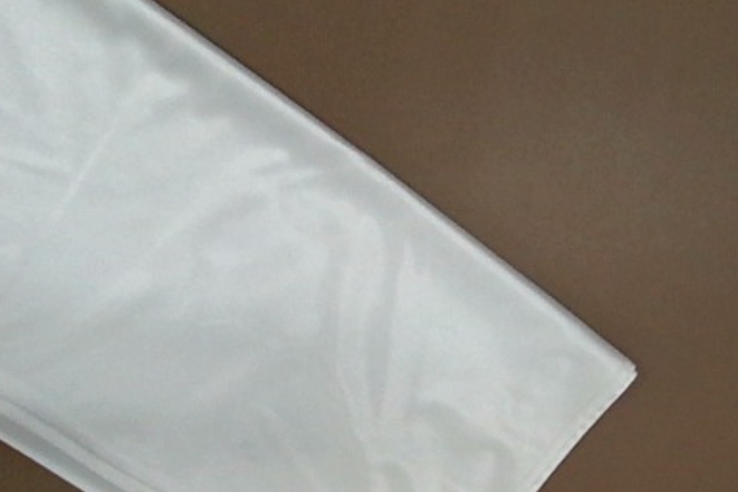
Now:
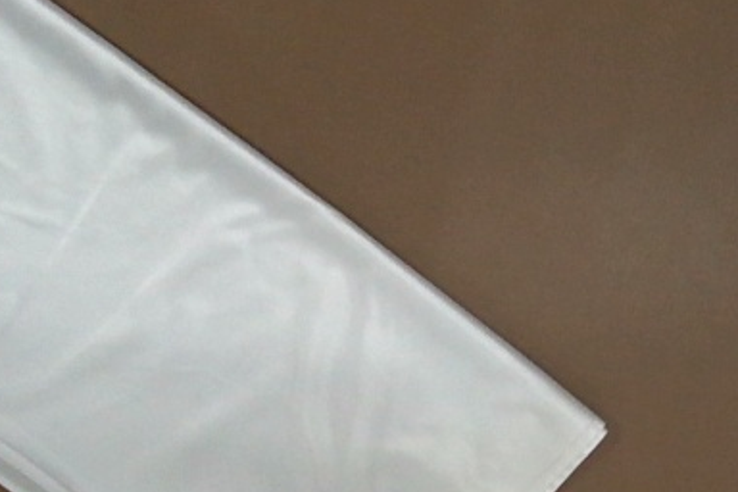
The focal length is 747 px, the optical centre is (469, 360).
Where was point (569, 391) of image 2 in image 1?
[599, 335]
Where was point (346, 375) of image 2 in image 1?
[380, 325]
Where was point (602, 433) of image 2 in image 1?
[633, 375]
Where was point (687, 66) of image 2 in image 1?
[714, 12]
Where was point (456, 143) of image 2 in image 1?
[488, 87]
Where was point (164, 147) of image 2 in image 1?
[180, 88]
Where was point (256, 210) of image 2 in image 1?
[283, 156]
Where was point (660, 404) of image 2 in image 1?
[684, 345]
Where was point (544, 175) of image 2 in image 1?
[576, 121]
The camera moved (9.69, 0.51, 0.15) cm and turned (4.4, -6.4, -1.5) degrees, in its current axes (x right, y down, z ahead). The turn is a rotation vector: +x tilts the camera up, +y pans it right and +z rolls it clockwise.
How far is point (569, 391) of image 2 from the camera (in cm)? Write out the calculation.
Match in image 1: (599, 335)
Lens distortion: small
With the camera's turn undone = (599, 335) rotated by (-4.4, 6.4, 1.5) degrees = (687, 397)
Shift in x = 687 - 569 = 118 px
Pixels from centre = 687 - 469 = 218 px
Depth = (focal length · move right - pixels from centre · move ahead) / shift = (747 · 9.69 - 218 · 0.15) / 118 = (7238.43 - 32.7) / 118 = 7205.73 / 118 = 61.1 cm
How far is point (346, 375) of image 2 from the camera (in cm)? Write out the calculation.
Match in image 1: (380, 325)
Lens distortion: small
With the camera's turn undone = (380, 325) rotated by (-4.4, 6.4, 1.5) degrees = (464, 381)
Shift in x = 464 - 346 = 118 px
Pixels from centre = 464 - 469 = -5 px
Depth = (focal length · move right - pixels from centre · move ahead) / shift = (747 · 9.69 - (-5) · 0.15) / 118 = (7238.43 - (-0.75)) / 118 = 7239.18 / 118 = 61.3 cm
